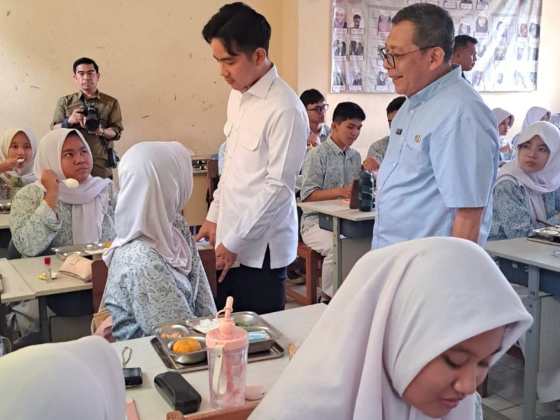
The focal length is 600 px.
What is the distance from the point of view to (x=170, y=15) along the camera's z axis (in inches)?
229

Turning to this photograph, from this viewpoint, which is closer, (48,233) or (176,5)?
(48,233)

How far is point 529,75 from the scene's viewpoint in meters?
7.47

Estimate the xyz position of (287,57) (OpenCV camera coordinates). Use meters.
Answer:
(0.08, -1.57, 6.15)

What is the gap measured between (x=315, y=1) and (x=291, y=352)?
5.04 m

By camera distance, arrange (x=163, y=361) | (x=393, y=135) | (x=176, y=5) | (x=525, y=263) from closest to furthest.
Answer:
(x=163, y=361)
(x=393, y=135)
(x=525, y=263)
(x=176, y=5)

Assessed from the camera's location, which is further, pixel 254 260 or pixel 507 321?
pixel 254 260

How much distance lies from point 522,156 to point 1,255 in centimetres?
321

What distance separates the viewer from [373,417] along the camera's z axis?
91cm

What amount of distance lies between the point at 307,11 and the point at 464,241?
5378 mm

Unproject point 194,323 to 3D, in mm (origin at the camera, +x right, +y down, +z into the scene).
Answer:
(-247, 328, 1729)

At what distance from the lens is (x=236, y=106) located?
2.51 metres

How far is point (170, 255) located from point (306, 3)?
4.64 metres

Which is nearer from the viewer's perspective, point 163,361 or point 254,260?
point 163,361

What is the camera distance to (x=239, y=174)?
2.37 m

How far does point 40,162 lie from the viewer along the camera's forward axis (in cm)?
308

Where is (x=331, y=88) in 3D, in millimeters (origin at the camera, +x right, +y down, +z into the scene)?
(533, -1254, 6176)

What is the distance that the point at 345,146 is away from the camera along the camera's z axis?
423 centimetres

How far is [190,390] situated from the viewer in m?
1.37

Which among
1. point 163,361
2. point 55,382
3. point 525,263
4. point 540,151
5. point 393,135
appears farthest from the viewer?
point 540,151

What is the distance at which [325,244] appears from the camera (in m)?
4.01

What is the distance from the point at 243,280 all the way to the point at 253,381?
0.93 m

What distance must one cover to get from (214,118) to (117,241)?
440cm
